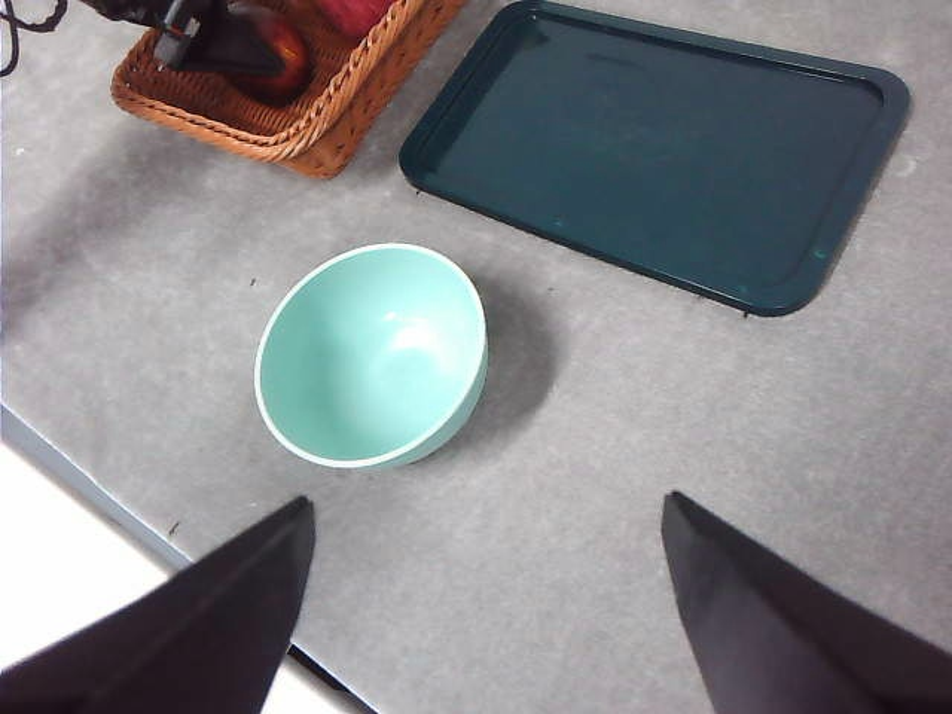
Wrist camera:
how much sideways and how much vertical for the gripper to target the plum located at (275, 51)
(in cm) Reply in plain English.
Answer:
Roughly 14.2 centimetres left and 9.9 centimetres up.
L/R offset to the dark green tray located at (655, 149) from the tips (cm)? Reply in plain English.
Answer:
Close to 9.8 centimetres right.
What's the distance from my viewpoint to the plum located at (275, 51) (cm)? Reply in plain English.
Answer:
It's roughly 45.3 centimetres from the lens.
Would the gripper still be short of the dark green tray located at (655, 149) after advancing 20 centimetres in the direction it points? True or false?
Answer:
True.
